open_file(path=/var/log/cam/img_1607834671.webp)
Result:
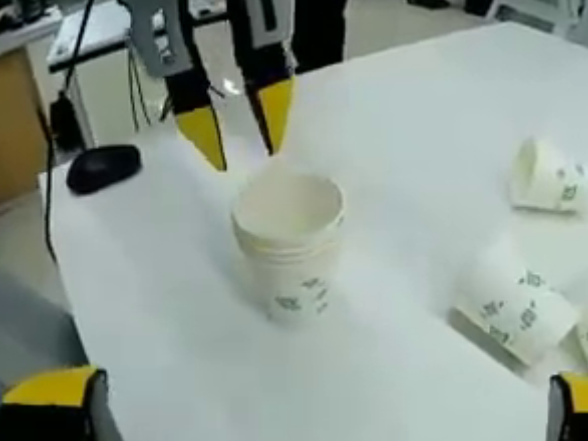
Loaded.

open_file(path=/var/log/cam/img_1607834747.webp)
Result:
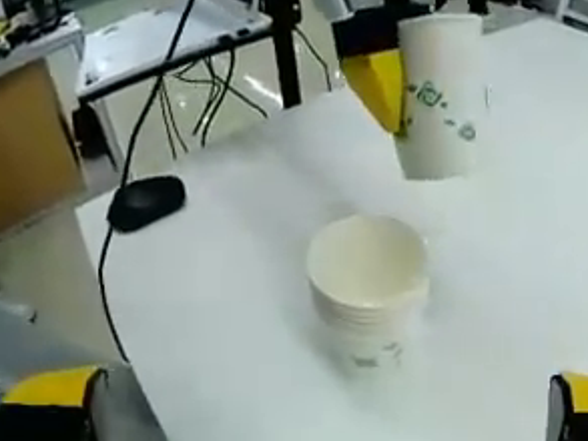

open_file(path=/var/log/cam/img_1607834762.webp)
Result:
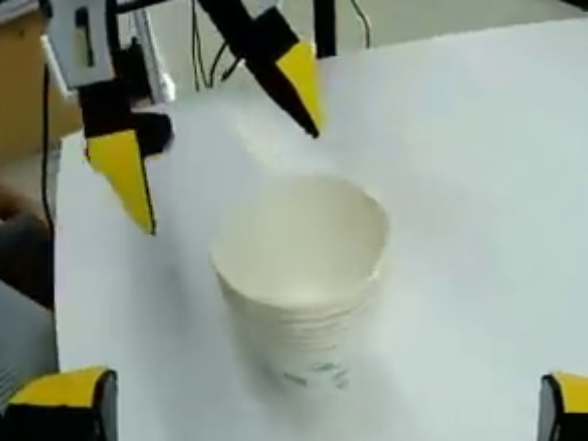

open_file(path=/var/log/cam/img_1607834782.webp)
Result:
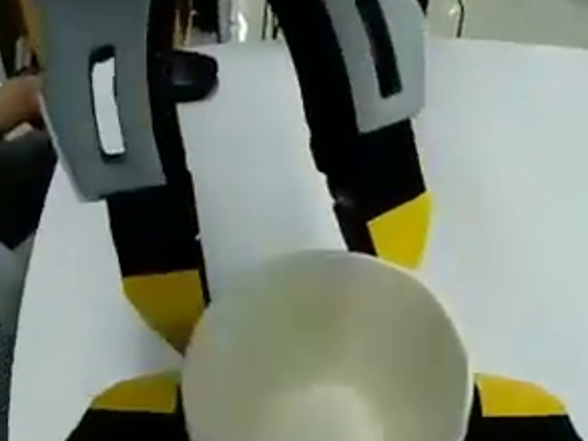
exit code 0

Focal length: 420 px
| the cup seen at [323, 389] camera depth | 3.6 inches. |
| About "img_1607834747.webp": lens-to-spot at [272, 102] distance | 81.8 inches. |
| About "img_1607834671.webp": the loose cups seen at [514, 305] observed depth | 9.9 inches. |
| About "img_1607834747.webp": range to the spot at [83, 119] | 74.4 inches. |
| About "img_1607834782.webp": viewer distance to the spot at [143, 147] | 3.5 inches. |
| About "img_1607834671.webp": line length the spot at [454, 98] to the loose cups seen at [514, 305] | 17.2 inches. |
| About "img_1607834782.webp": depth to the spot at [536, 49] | 18.6 inches. |
